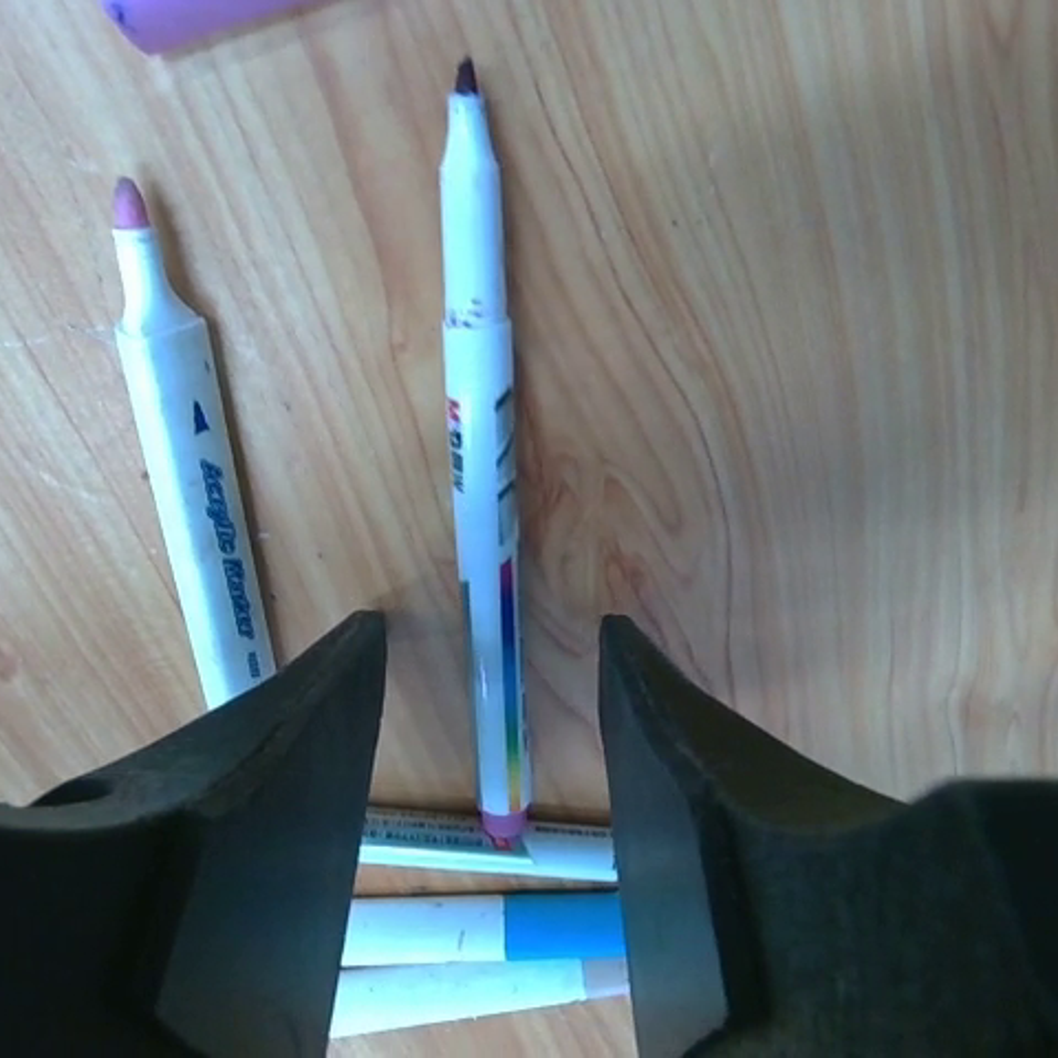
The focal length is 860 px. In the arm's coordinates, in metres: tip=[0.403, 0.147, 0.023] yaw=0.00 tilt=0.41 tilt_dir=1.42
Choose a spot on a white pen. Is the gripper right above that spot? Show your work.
White pen: at (474, 331)
Going straight down, the gripper lands at: (489, 636)
Error right in the image ≈ -0.002 m
Error up in the image ≈ 0.053 m
Image right, in the arm's axes = (cos(yaw), sin(yaw)) = (cos(0.00), sin(0.00)) = (1.000, 0.000)
Image up, in the arm's axes = (-sin(yaw), cos(yaw)) = (0.000, 1.000)
Move = error right * image right + error up * image up = -0.002 * (1.000, 0.000) + 0.053 * (0.000, 1.000) = (-0.002, 0.053) m
Target = tip + move = (0.403, 0.147) + (-0.002, 0.053) = (0.401, 0.200) m
Distance to move = sqrt((-0.002)^2 + 0.053^2) = 0.053 m
Lined up (within 0.02 m)? 0.053 >= 0.02, so no
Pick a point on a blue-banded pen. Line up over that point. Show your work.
Blue-banded pen: at (534, 926)
Going straight down, the gripper lands at: (489, 636)
Error right in the image ≈ 0.008 m
Error up in the image ≈ -0.074 m
Image right, in the arm's axes = (cos(yaw), sin(yaw)) = (cos(0.00), sin(0.00)) = (1.000, 0.000)
Image up, in the arm's axes = (-sin(yaw), cos(yaw)) = (0.000, 1.000)
Move = error right * image right + error up * image up = 0.008 * (1.000, 0.000) + (-0.074) * (0.000, 1.000) = (0.008, -0.074) m
Target = tip + move = (0.403, 0.147) + (0.008, -0.074) = (0.411, 0.073) m
Distance to move = sqrt(0.008^2 + (-0.074)^2) = 0.074 m
Lined up before moving (within 0.02 m)? 0.074 >= 0.02, so no
